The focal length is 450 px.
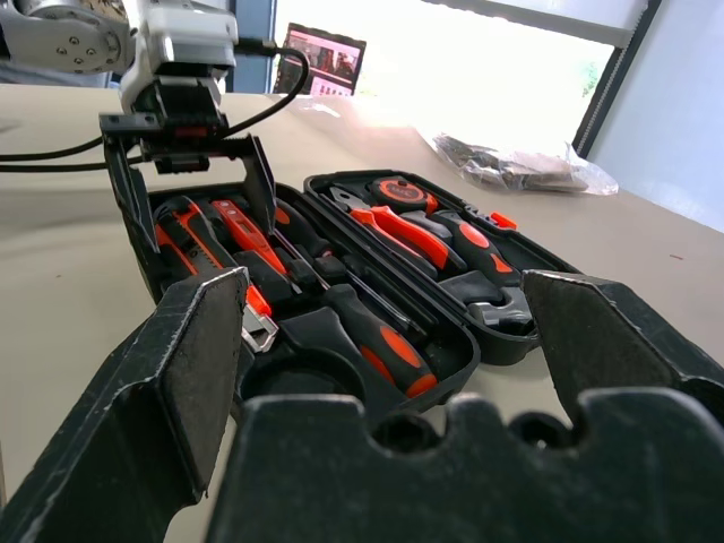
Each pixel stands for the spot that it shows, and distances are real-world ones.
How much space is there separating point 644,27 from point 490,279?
1.191m

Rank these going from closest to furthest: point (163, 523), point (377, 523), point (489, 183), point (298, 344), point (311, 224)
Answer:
point (377, 523) < point (163, 523) < point (298, 344) < point (311, 224) < point (489, 183)

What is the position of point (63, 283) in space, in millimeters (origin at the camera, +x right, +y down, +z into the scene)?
(-166, 9, 251)

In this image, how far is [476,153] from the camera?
594 millimetres

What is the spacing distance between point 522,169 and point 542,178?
0.030m

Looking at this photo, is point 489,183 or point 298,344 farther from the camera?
point 489,183

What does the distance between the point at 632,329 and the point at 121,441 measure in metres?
0.073

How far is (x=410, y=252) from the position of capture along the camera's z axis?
0.315 metres

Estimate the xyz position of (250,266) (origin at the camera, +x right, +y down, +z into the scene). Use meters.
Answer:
(-0.062, -0.001, 0.268)

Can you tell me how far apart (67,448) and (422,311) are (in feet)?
0.749

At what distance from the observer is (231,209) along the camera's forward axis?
31.8 cm

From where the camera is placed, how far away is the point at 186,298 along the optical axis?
0.074 metres

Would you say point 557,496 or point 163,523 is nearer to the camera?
point 557,496

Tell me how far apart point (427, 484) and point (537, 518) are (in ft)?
0.034

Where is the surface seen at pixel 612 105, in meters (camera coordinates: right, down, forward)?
(0.720, -0.453, 1.223)

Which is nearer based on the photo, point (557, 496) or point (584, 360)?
point (557, 496)

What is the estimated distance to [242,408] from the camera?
0.051 meters

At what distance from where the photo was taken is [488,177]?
0.559m

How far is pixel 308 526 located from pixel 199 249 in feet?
0.799

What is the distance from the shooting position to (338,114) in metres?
0.727

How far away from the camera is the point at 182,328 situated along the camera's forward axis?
2.59 inches

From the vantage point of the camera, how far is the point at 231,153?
302mm

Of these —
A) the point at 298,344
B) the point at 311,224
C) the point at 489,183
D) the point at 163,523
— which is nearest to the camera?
the point at 163,523
